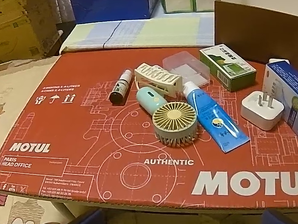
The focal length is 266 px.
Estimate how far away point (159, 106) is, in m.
0.396
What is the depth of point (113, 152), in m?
0.380
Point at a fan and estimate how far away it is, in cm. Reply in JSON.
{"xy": [176, 123], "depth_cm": 36.2}
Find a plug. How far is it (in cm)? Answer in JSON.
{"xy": [262, 109], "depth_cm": 38.1}
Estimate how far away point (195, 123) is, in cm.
37.3
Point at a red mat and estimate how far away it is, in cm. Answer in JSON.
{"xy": [155, 169], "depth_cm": 35.7}
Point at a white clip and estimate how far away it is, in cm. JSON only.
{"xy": [158, 78], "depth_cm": 41.7}
